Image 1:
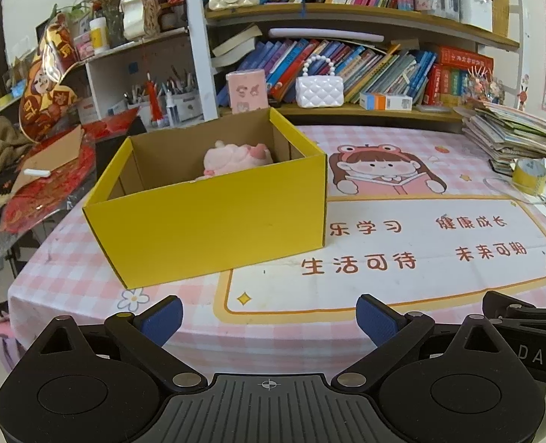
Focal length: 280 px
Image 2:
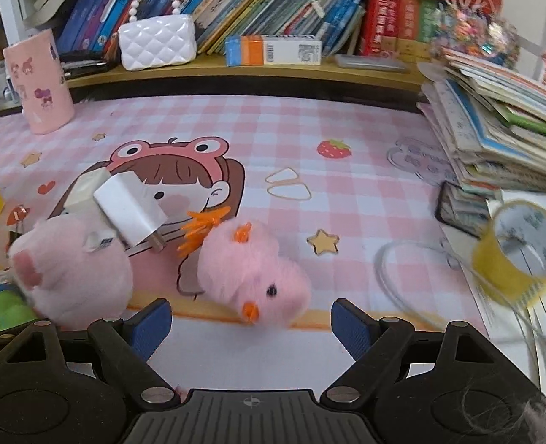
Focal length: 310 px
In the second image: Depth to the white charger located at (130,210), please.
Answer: approx. 20.2 centimetres
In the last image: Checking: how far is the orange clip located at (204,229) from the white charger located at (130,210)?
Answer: approx. 5.5 centimetres
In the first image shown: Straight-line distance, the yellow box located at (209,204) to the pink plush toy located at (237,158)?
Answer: approx. 15.3 centimetres
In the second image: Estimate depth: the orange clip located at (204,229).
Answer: approx. 20.5 centimetres
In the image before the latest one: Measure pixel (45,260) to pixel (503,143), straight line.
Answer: approx. 93.1 centimetres
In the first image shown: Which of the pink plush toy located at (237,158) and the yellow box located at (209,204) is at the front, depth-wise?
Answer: the yellow box
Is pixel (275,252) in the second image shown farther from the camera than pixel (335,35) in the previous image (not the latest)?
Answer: no
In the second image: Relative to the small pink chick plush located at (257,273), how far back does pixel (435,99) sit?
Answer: approx. 19.3 centimetres
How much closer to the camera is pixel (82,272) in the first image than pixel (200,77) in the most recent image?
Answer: 16.0 centimetres
